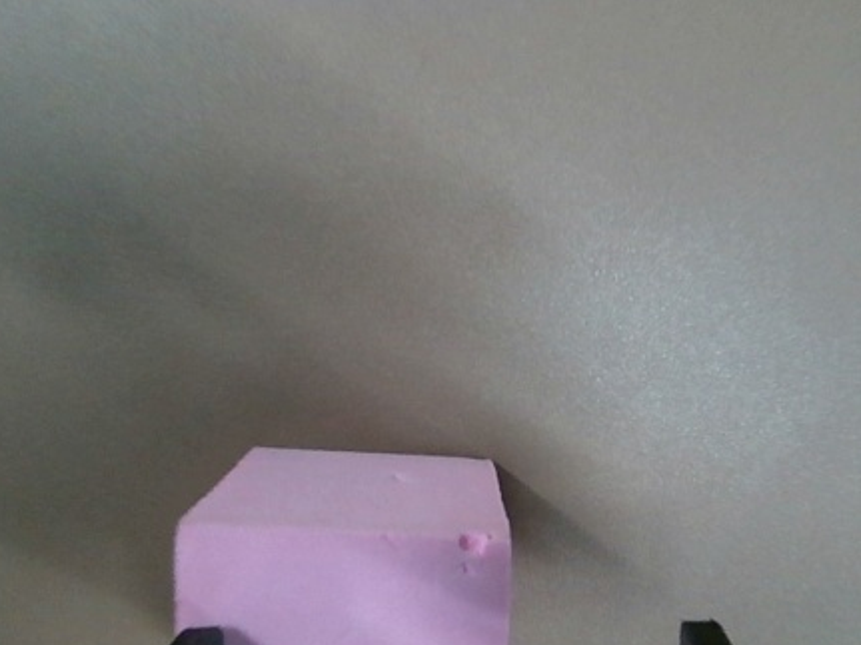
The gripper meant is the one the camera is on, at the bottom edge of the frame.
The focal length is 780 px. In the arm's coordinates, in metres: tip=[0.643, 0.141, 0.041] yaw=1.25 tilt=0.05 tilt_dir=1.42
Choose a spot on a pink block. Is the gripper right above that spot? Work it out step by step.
Pink block: at (352, 570)
Spot straight below the gripper: (455, 633)
Gap right in the picture ≈ -0.018 m
Gap up in the picture ≈ 0.020 m
Picture right, in the arm's axes = (cos(yaw), sin(yaw)) = (cos(1.25), sin(1.25)) = (0.315, 0.949)
Picture up, in the arm's axes = (-sin(yaw), cos(yaw)) = (-0.949, 0.315)
Move = gap right × picture right + gap up × picture up = -0.018 × (0.315, 0.949) + 0.020 × (-0.949, 0.315) = (-0.025, -0.011) m
New position = tip + move = (0.643, 0.141) + (-0.025, -0.011) = (0.618, 0.130) m
Length of the move = √((-0.025)² + (-0.011)²) = 0.027 m
Lined up (within 0.02 m)? 0.027 ≥ 0.02, so no
